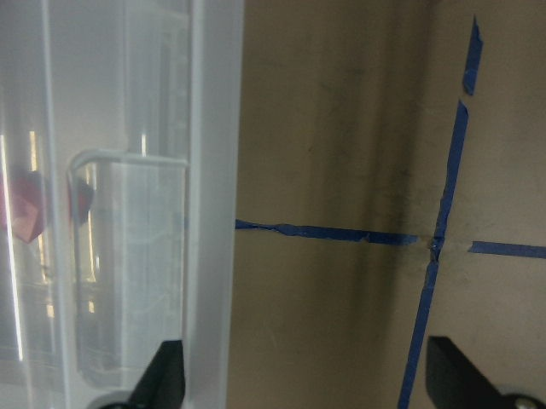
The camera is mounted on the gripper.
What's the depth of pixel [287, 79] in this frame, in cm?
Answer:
about 29.5 cm
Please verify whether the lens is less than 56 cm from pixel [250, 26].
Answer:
yep
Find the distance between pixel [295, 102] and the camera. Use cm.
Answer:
about 29.9 cm
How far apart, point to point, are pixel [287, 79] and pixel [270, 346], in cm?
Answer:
about 22.4 cm
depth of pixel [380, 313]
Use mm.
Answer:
about 339 mm
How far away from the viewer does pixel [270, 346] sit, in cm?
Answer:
about 34.5 cm
